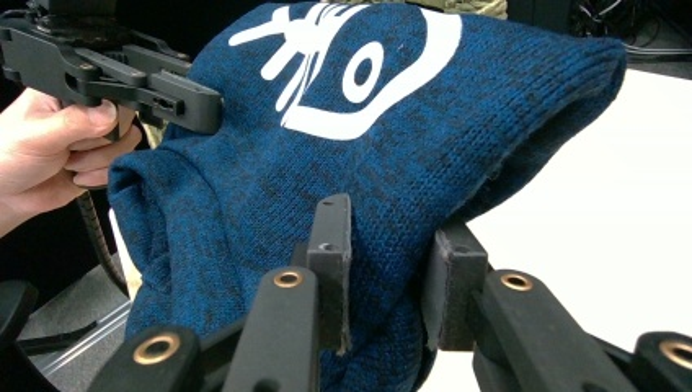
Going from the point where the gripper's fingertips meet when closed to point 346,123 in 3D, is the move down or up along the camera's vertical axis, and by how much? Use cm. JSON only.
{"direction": "up", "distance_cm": 2.9}

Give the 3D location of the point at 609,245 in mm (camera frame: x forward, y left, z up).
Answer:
(280, -210, -40)

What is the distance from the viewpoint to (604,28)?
4.479 ft

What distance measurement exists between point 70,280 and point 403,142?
1.446 m

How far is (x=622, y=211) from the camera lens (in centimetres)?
29.7

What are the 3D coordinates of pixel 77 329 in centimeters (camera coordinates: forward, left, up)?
(121.4, 92.4, -46.0)

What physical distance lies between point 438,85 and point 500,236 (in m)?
0.263

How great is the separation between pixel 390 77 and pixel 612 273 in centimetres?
26.9

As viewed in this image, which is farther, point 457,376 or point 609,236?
point 609,236

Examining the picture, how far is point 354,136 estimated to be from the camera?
0.104 metres

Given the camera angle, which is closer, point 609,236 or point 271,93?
point 271,93

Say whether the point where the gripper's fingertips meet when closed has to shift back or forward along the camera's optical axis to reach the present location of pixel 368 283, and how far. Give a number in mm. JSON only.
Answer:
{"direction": "back", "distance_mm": 28}

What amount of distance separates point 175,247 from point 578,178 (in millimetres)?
343

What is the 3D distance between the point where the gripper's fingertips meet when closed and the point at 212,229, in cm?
8.5

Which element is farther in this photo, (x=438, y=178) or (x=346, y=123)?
(x=346, y=123)

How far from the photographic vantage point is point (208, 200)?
0.580ft

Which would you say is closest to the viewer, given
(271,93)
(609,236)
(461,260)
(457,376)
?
(461,260)

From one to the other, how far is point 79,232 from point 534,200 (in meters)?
1.283

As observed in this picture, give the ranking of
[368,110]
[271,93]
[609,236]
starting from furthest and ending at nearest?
[609,236]
[271,93]
[368,110]

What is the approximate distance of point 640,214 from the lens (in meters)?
0.290

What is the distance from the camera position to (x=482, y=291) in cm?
7.0

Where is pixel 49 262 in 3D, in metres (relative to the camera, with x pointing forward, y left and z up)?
(1.096, 0.921, -0.207)

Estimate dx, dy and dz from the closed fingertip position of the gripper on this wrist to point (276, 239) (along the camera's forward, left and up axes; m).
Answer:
(0.011, 0.033, -0.009)

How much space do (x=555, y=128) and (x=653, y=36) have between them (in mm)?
1903

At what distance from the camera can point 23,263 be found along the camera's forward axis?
1.057 metres

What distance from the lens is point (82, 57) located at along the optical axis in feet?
0.634

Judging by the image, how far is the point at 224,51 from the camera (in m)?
0.197
